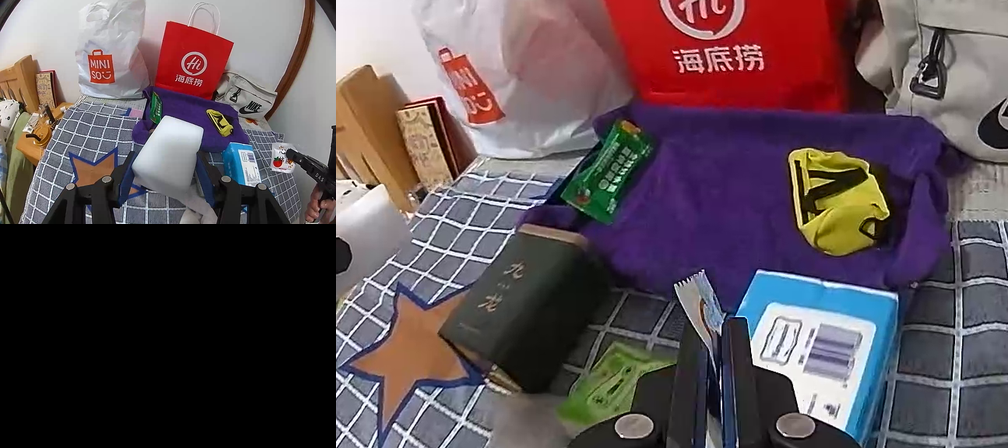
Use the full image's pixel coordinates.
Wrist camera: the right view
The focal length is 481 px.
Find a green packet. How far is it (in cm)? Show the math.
Location: (611, 169)
Edge pixels: (588, 156), (631, 186)
Size in the image = √((631 - 588)² + (186 - 156)²) = 52 px
Real size ≈ 5.4 cm
Depth = focal length × real size / size in the image = 481 × 5.4 / 52 = 50.0 cm
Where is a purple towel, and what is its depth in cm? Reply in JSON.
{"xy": [742, 193], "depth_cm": 43.4}
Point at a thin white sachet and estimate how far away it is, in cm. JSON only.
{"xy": [697, 299], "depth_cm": 12.4}
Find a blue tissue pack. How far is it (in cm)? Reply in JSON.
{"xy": [821, 342], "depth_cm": 24.3}
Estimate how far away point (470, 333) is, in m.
0.299
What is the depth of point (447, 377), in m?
0.348
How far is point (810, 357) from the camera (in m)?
0.239
